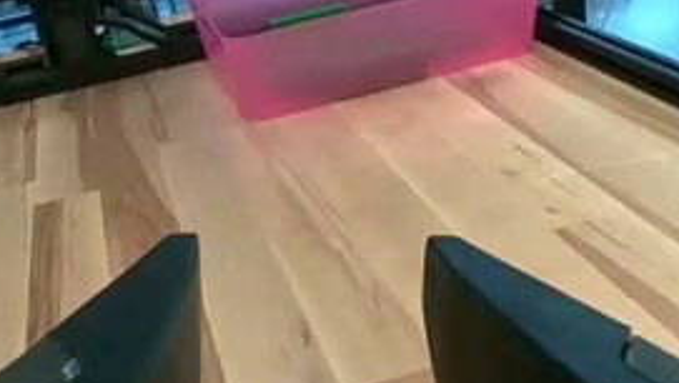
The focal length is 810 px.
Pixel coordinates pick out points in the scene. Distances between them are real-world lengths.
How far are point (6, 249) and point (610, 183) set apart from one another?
34.8cm

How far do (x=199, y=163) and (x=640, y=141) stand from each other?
27.5 cm

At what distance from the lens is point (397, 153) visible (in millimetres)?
526

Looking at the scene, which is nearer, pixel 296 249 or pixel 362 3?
pixel 296 249

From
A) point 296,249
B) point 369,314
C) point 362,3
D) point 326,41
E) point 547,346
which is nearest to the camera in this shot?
point 547,346

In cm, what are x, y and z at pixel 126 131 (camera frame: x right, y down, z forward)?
(-16.4, -4.6, 61.4)

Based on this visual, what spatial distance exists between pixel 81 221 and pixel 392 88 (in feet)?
0.84

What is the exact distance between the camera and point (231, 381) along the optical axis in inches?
13.88

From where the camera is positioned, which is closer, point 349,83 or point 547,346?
point 547,346

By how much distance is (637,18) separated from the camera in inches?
130.32

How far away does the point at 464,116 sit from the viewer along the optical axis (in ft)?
1.85

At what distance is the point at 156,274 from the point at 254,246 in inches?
14.10

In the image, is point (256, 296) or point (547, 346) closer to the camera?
point (547, 346)

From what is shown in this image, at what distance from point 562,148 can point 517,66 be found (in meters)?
0.14

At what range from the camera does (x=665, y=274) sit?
38.8 cm

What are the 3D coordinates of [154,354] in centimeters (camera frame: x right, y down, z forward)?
(-1.6, 1.4, 7.2)

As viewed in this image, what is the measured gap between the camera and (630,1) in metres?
3.51

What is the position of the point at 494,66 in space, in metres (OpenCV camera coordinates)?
(0.118, -0.097, 0.635)

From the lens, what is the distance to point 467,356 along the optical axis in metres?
0.10

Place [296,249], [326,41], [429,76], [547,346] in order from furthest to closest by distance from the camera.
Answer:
[429,76] > [326,41] > [296,249] > [547,346]

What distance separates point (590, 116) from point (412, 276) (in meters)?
0.20

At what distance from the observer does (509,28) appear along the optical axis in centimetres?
63.1

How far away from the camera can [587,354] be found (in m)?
0.08
